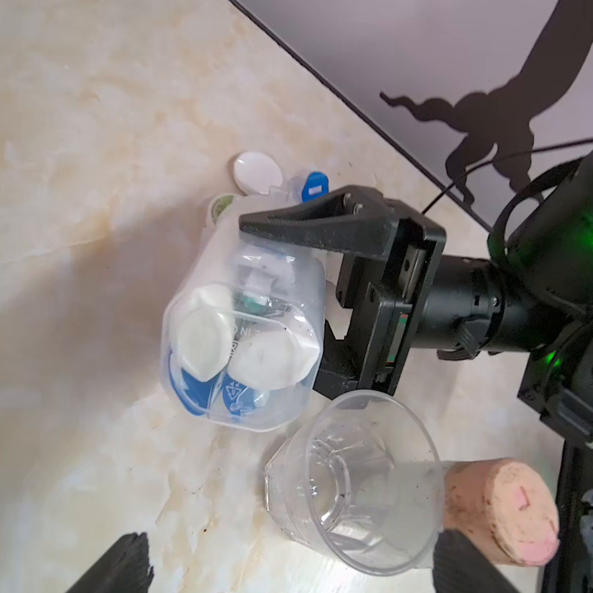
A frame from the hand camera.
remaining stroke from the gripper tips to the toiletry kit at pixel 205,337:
75 millimeters
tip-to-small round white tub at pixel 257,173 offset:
29 millimeters left, 49 millimeters up, 331 millimeters forward
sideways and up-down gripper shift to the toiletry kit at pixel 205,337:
33 millimeters left, 17 millimeters up
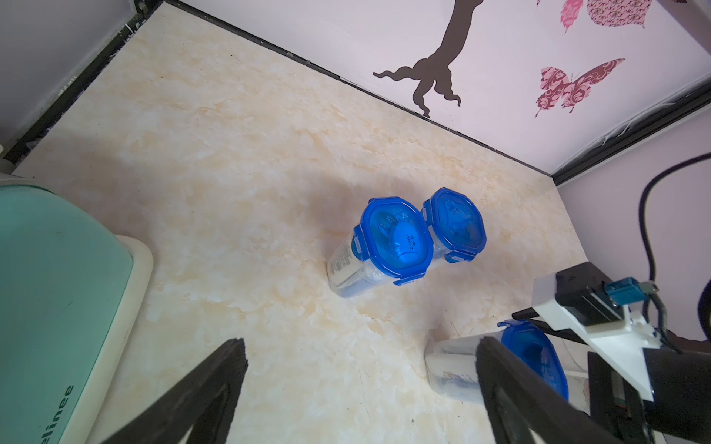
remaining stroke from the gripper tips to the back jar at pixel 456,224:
193 millimeters
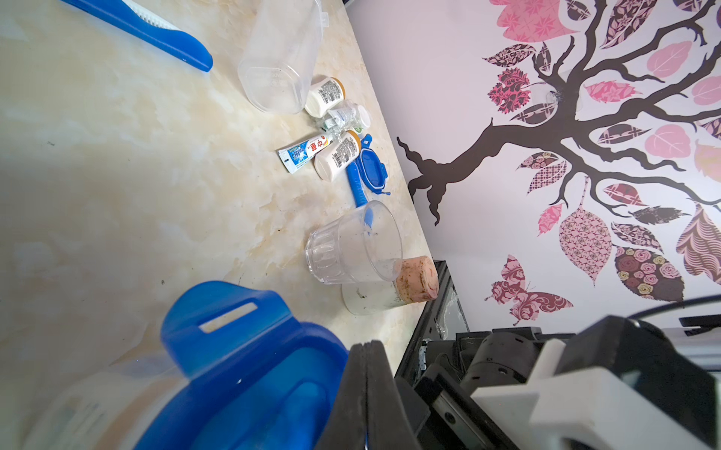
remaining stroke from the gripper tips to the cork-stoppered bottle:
161 millimeters
